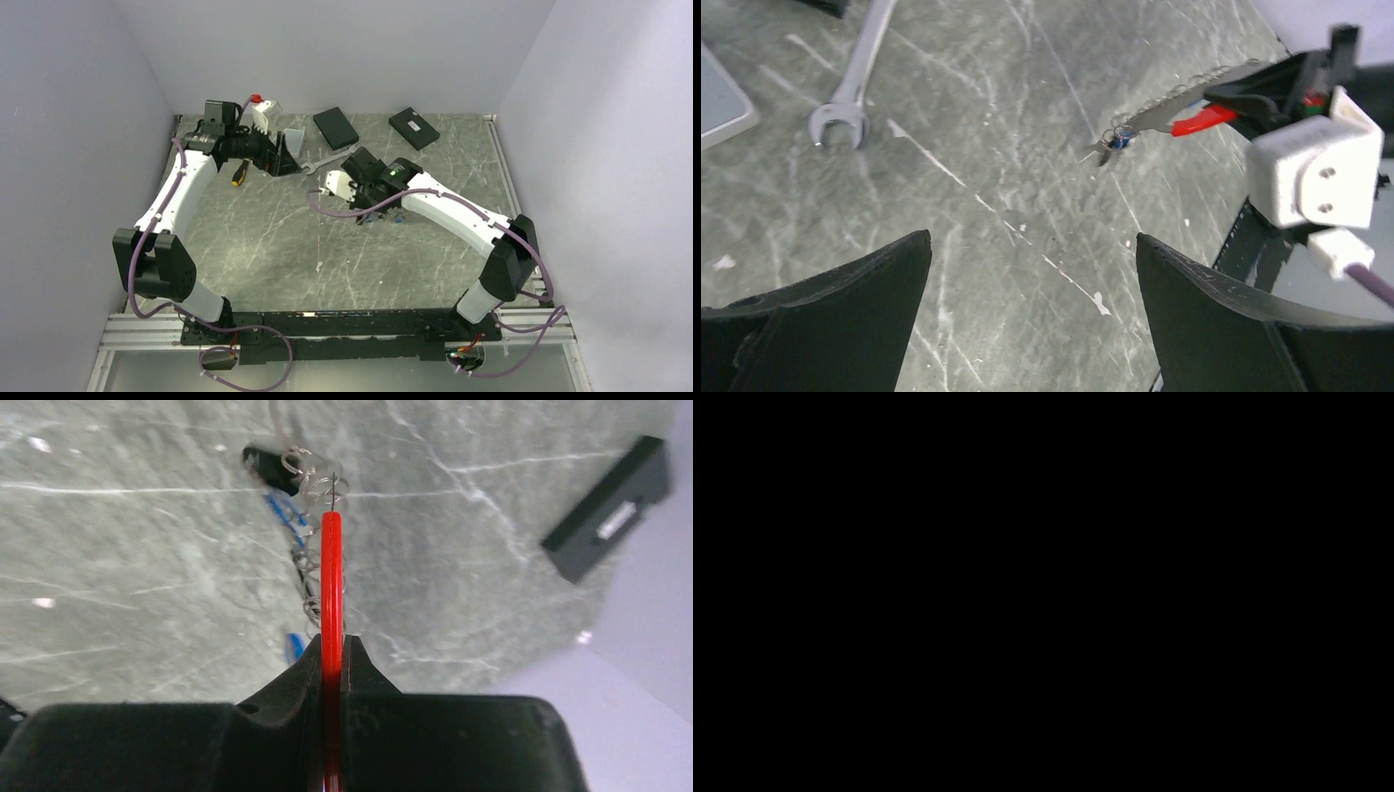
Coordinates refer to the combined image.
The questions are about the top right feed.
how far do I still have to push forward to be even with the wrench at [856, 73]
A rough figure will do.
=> Roughly 23 cm.
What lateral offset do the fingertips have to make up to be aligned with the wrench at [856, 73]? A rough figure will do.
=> It comes to 18 cm to the left.
